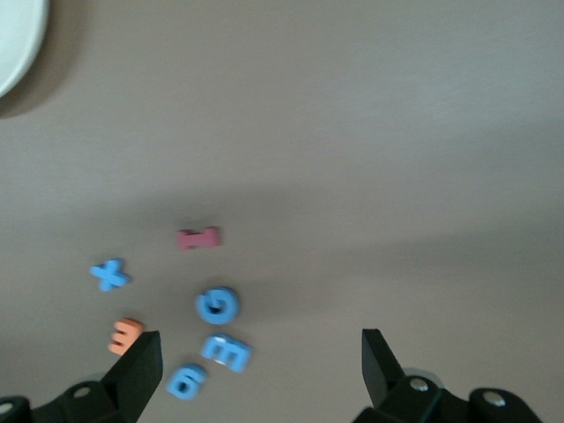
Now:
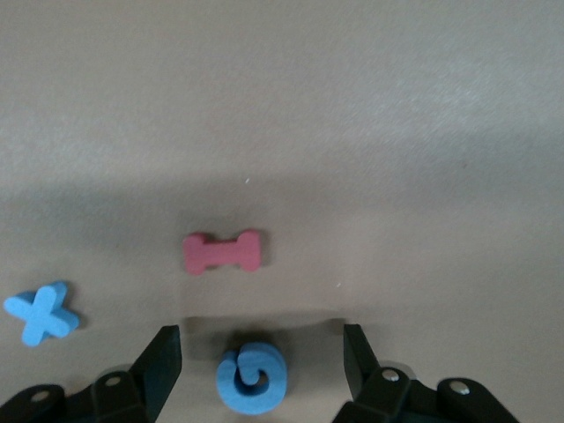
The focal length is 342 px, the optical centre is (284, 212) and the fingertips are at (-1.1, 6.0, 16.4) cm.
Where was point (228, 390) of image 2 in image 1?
[204, 311]
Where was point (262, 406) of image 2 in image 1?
[222, 319]
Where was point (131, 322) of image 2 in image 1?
[155, 279]
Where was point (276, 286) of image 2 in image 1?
[227, 256]
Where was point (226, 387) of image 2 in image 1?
[203, 309]
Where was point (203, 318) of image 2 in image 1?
[190, 273]
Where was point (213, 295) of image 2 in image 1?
[194, 261]
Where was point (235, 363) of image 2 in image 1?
[207, 296]
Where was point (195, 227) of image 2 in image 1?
[183, 227]
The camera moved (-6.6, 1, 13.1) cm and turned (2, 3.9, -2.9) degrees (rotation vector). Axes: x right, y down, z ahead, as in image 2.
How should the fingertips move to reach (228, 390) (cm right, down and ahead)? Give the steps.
In image 1: (204, 311)
Lens distortion: small
With the camera's turn undone = (204, 311) rotated by (-2, -3.9, 2.9) degrees = (173, 321)
Shift in y = 321 - 390 = -69 px
Pixels from centre = 321 - 212 = 109 px
Depth = (focal length × move down - pixels from centre × move ahead) / shift = (342 × 1 - 109 × 13.1) / (-69) = (342 - 1427.9) / (-69) = -1085.9 / (-69) = 15.7 cm
Right of the camera = (x - centre x) × depth / focal length = (228 - 284) × 15.7 / 342 = -2.6 cm
Down from the camera = (y - centre y) × depth / focal length = (390 - 212) × 15.7 / 342 = 8.2 cm
Offset = (right, down, depth) - fingertips = (-2.6, 8.2, 15.7) - (-1.1, 6.0, 16.4) = (-1.5, 2.2, -0.7) cm
If I closed now, would that point be between the fingertips? no
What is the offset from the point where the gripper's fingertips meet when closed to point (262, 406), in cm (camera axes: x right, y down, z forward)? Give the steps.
In image 1: (222, 319)
Lens distortion: small
With the camera's turn undone = (222, 319) rotated by (-2, -3.9, 2.9) degrees = (191, 330)
Shift in y = 330 - 406 = -76 px
Pixels from centre = 330 - 212 = 118 px
Depth = (focal length × move down - pixels from centre × move ahead) / shift = (342 × 1 - 118 × 13.1) / (-76) = (342 - 1545.8) / (-76) = -1203.8 / (-76) = 15.8 cm
Right of the camera = (x - centre x) × depth / focal length = (262 - 284) × 15.8 / 342 = -1.0 cm
Down from the camera = (y - centre y) × depth / focal length = (406 - 212) × 15.8 / 342 = 9.0 cm
Offset = (right, down, depth) - fingertips = (-1.0, 9.0, 15.8) - (-1.1, 6.0, 16.4) = (0.1, 3.0, -0.6) cm
If I closed now, would that point be between the fingertips? no
